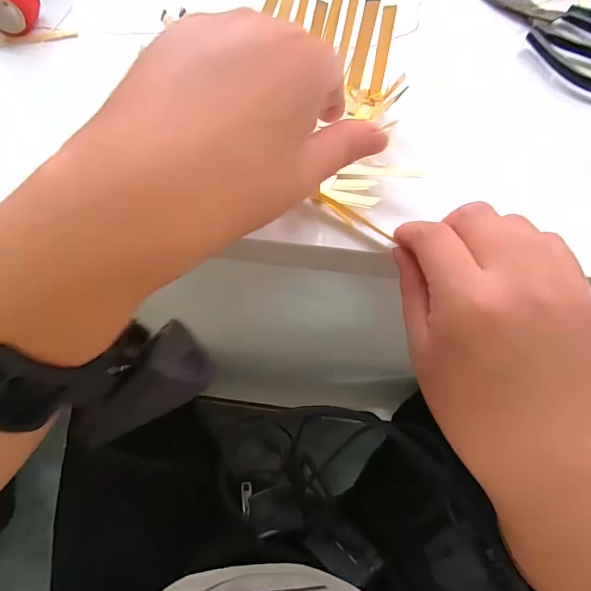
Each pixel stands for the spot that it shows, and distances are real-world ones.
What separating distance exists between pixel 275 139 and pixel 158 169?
4.2cm

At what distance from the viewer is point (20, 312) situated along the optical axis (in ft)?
0.45

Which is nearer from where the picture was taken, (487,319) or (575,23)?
(487,319)

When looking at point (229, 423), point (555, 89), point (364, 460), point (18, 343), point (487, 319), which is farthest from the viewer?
point (229, 423)

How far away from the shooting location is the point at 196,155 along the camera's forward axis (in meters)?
0.14

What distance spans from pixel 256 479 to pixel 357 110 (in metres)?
0.46

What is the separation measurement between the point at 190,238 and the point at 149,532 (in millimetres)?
493

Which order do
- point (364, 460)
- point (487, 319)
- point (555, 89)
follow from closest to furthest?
point (487, 319), point (555, 89), point (364, 460)

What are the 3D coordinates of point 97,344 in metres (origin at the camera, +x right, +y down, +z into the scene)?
(-0.076, 0.019, 0.156)

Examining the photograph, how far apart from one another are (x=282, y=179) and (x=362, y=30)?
0.579ft

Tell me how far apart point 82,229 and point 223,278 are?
1.101ft

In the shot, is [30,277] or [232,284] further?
[232,284]

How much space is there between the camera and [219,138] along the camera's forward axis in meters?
0.14

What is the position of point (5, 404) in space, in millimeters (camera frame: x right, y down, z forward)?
(-103, 38, 144)

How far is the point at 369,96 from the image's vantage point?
0.29 metres

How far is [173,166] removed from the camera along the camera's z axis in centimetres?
13.7

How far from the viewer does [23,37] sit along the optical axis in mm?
308

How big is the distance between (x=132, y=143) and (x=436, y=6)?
31.5 cm

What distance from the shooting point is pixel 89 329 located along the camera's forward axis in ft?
0.50

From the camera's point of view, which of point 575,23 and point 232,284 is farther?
point 232,284

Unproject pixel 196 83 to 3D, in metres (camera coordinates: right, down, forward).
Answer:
(-0.034, -0.072, 0.139)

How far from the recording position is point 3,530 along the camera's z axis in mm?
861

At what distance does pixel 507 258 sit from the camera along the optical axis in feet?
0.61
